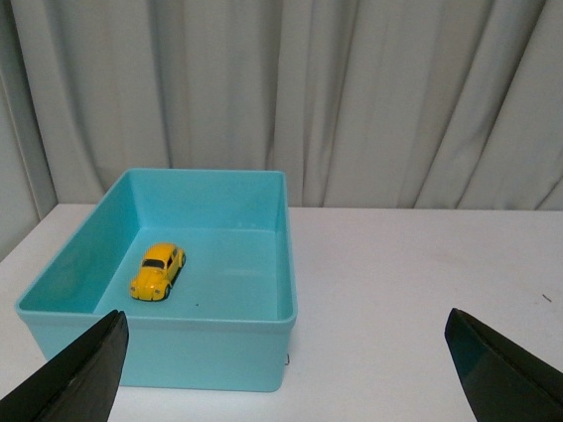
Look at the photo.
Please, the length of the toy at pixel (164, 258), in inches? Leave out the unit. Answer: 3.1
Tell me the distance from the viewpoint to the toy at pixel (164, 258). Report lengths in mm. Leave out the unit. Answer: 481
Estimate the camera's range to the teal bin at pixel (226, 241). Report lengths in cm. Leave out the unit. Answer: 60.1
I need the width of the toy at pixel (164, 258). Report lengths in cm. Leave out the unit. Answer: 4.3
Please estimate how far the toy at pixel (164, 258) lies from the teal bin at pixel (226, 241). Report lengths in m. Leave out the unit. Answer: 0.140
